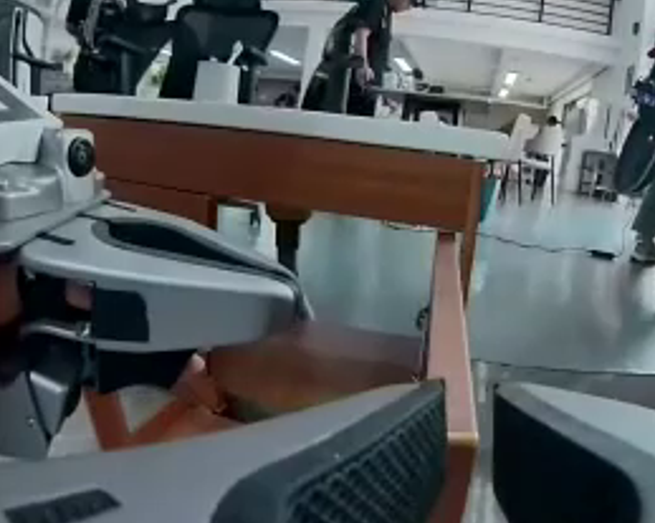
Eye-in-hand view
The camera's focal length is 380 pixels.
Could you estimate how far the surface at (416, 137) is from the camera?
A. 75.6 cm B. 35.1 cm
B
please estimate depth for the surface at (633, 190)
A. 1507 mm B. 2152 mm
A
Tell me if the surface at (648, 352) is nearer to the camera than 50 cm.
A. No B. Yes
A
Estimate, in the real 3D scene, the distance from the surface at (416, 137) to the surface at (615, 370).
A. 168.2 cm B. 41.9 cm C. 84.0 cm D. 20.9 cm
C
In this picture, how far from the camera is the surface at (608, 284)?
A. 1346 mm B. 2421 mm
A
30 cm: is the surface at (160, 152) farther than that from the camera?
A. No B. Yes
B
